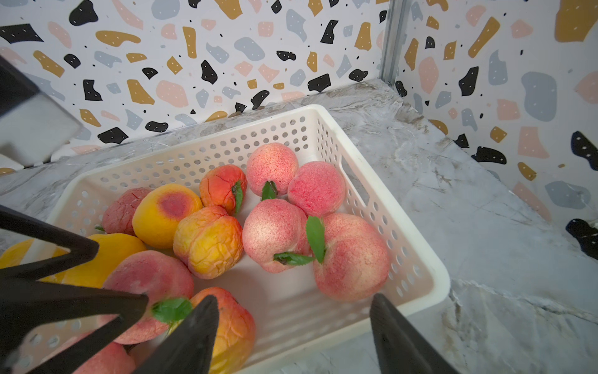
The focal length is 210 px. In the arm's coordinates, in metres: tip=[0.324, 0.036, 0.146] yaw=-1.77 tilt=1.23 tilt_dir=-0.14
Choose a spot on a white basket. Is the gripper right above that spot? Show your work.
White basket: pixel (304, 322)
Spot straight below the gripper: (318, 353)
Offset right in the picture: about -0.013 m
Offset up in the picture: about 0.024 m
Picture right, in the arm's axes = (cos(yaw), sin(yaw)) = (cos(-1.77), sin(-1.77)) = (-0.198, -0.980)
Picture up, in the arm's axes = (-sin(yaw), cos(yaw)) = (0.980, -0.198)
Move = offset right * picture right + offset up * picture up = -0.013 * (-0.198, -0.980) + 0.024 * (0.980, -0.198) = (0.026, 0.008) m
New position = tip + move = (0.324, 0.036) + (0.026, 0.008) = (0.350, 0.044) m
Distance to move = sqrt(0.026^2 + 0.008^2) = 0.027 m
Lined up (within 0.02 m)? 0.027 >= 0.02, so no
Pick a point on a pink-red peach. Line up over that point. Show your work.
Pink-red peach: pixel (316, 187)
Spot straight below the gripper: (318, 353)
Offset right in the picture: about 0.011 m
Offset up in the picture: about 0.128 m
Picture right, in the arm's axes = (cos(yaw), sin(yaw)) = (cos(-1.77), sin(-1.77)) = (-0.198, -0.980)
Picture up, in the arm's axes = (-sin(yaw), cos(yaw)) = (0.980, -0.198)
Move = offset right * picture right + offset up * picture up = 0.011 * (-0.198, -0.980) + 0.128 * (0.980, -0.198) = (0.123, -0.036) m
New position = tip + move = (0.324, 0.036) + (0.123, -0.036) = (0.447, 0.000) m
Distance to move = sqrt(0.123^2 + (-0.036)^2) = 0.128 m
Lined up to begin with (within 0.02 m)? 0.128 >= 0.02, so no
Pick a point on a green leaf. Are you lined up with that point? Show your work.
Green leaf: pixel (314, 226)
Spot straight below the gripper: (318, 353)
Offset right in the picture: about 0.007 m
Offset up in the picture: about 0.070 m
Picture right, in the arm's axes = (cos(yaw), sin(yaw)) = (cos(-1.77), sin(-1.77)) = (-0.198, -0.980)
Picture up, in the arm's axes = (-sin(yaw), cos(yaw)) = (0.980, -0.198)
Move = offset right * picture right + offset up * picture up = 0.007 * (-0.198, -0.980) + 0.070 * (0.980, -0.198) = (0.067, -0.021) m
New position = tip + move = (0.324, 0.036) + (0.067, -0.021) = (0.391, 0.015) m
Distance to move = sqrt(0.067^2 + (-0.021)^2) = 0.070 m
Lined up (within 0.02 m)? 0.070 >= 0.02, so no
